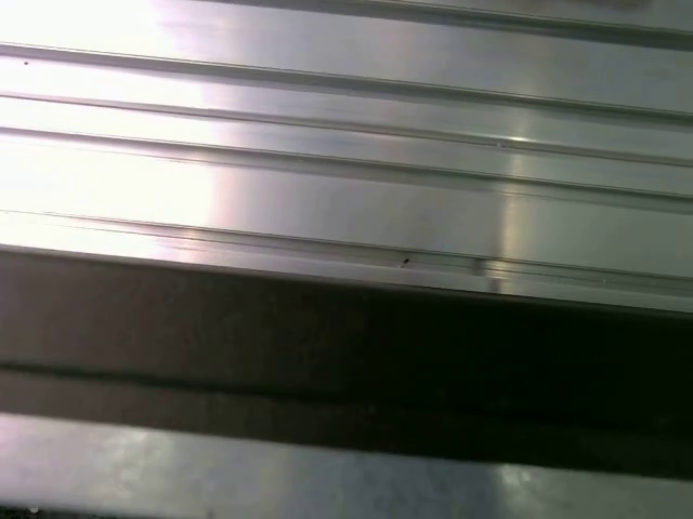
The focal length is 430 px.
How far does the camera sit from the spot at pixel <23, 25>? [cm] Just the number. 19.9
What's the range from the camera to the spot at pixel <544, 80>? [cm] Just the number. 20.4
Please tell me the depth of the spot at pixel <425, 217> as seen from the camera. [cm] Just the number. 21.7
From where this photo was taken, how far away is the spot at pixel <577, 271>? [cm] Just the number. 21.6
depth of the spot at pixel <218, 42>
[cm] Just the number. 20.0
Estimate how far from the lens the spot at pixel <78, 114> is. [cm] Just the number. 20.7
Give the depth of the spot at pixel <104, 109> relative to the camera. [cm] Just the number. 20.8
